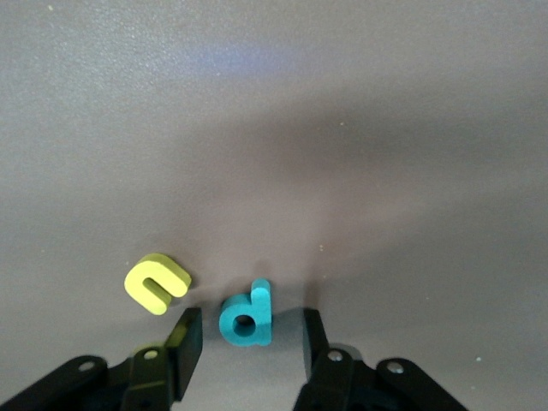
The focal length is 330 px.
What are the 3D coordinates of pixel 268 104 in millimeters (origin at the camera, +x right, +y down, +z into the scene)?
(-3, -40, 129)

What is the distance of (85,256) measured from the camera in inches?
5.94

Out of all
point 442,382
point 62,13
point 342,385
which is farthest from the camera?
point 442,382

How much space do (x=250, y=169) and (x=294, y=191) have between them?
0.068 feet

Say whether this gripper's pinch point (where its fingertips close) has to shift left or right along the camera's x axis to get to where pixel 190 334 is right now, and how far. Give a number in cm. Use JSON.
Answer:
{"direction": "left", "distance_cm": 2.5}

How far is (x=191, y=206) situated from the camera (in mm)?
142

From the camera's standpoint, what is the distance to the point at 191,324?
0.461ft

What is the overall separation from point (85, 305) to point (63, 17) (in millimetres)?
124

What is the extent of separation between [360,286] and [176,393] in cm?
8.8

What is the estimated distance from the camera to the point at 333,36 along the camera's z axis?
12.1 centimetres

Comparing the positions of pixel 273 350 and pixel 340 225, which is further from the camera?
pixel 273 350

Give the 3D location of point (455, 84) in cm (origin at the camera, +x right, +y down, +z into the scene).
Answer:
(6.8, -4.7, 12.5)

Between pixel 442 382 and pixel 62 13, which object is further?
pixel 442 382

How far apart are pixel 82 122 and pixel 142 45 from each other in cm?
4.0

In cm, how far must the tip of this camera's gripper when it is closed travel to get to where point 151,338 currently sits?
5.2

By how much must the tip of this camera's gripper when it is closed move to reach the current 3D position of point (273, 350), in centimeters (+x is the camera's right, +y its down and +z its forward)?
(1.0, 1.2, 0.2)

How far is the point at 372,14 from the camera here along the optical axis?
0.118 meters

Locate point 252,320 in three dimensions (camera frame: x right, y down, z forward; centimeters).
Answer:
(-1.1, 5.5, 15.9)

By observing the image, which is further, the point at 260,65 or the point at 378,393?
the point at 260,65

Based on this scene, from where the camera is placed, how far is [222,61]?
12.4 centimetres

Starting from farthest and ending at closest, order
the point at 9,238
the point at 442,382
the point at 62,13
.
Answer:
the point at 442,382 → the point at 9,238 → the point at 62,13

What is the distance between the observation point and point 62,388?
0.098 metres

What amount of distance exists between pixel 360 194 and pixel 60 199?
0.424ft

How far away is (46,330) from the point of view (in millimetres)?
165

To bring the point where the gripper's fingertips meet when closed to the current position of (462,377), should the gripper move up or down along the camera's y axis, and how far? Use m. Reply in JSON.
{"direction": "down", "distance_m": 0.028}

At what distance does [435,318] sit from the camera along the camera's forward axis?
158 millimetres

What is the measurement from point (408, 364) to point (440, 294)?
2.29 inches
